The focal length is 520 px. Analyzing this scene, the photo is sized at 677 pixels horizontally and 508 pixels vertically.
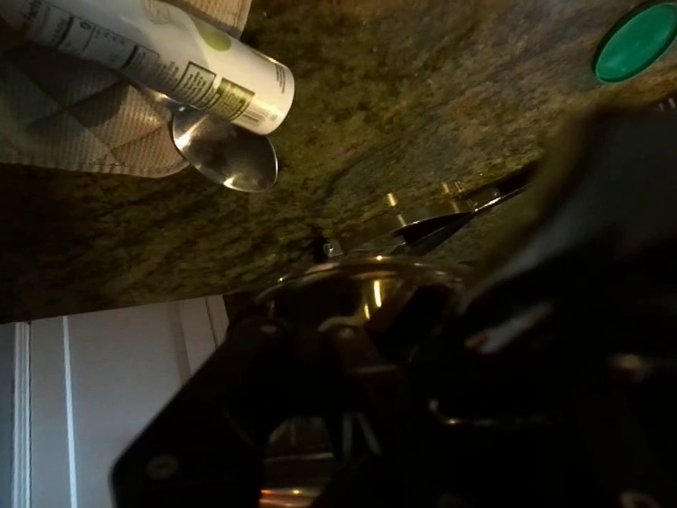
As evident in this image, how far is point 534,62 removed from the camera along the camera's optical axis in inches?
19.28

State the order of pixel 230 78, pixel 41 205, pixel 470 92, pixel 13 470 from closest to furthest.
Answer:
pixel 230 78 < pixel 41 205 < pixel 470 92 < pixel 13 470

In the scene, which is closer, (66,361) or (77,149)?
(77,149)

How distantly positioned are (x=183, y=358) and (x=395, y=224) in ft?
4.808

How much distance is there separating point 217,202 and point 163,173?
0.076 m

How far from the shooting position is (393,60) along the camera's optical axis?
1.420 feet

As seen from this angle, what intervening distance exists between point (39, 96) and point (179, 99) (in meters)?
0.091

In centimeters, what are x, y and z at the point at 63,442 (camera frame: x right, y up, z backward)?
(-85.4, -58.5, -157.3)

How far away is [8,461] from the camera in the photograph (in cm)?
144.9

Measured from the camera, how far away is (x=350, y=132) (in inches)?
19.03

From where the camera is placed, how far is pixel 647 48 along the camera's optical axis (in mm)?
522

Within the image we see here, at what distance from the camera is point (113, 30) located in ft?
0.986

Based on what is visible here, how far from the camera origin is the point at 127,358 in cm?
180.0

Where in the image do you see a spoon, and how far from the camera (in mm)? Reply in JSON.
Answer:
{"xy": [229, 152], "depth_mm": 428}

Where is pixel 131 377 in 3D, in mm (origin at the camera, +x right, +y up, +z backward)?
(-719, -430, -1770)

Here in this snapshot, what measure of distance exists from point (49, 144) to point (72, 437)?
59.93 inches

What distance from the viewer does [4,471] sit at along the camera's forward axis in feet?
4.601
